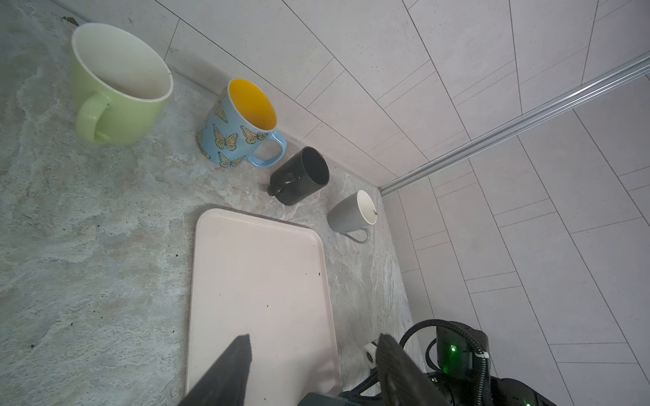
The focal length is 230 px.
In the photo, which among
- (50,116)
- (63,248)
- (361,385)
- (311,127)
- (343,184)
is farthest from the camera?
(343,184)

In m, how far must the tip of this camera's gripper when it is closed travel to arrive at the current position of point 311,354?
0.360

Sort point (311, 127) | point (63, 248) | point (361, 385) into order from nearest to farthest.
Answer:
point (63, 248) → point (361, 385) → point (311, 127)

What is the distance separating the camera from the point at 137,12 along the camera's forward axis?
0.340m

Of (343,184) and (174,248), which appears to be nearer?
(174,248)

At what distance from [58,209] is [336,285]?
0.456 metres

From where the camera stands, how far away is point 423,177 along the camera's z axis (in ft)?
2.826

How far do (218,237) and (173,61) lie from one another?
1.034 feet

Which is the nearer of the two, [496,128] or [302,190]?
[302,190]

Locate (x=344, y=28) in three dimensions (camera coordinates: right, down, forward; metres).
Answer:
(0.055, -0.313, 0.403)

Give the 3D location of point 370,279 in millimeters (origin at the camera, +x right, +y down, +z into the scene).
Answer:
(157, 167, 633)

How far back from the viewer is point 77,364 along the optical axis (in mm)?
212

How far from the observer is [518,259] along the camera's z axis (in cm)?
65.0

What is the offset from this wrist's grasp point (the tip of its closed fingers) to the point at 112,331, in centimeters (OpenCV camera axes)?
(-21.0, 6.1, 14.2)

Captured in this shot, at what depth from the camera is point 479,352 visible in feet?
0.995

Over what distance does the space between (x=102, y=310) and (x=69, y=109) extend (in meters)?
0.228

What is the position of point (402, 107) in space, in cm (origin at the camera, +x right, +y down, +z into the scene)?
(23.0, -26.3, 58.6)

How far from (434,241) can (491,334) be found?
29.2 centimetres

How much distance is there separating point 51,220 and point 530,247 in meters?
0.972

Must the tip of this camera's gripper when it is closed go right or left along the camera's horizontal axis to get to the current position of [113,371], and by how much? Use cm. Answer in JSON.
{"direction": "left", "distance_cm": 20.1}

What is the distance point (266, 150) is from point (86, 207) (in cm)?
31.5

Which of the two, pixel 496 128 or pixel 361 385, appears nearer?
pixel 361 385

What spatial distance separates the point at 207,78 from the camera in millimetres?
444

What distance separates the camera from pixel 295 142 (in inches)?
23.40

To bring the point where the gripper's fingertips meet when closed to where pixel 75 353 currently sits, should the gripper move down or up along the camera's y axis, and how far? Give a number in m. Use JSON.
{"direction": "down", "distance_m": 0.070}

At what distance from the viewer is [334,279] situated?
0.522m

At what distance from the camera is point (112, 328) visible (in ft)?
0.778
